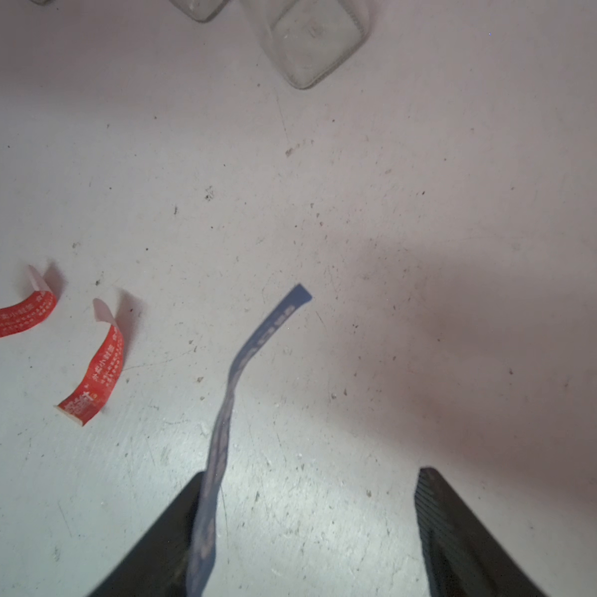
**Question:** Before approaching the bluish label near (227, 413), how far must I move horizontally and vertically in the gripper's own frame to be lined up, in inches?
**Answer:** Left 2.0 inches, down 1.8 inches

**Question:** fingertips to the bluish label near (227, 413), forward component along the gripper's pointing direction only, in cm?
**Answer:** 7.4 centimetres

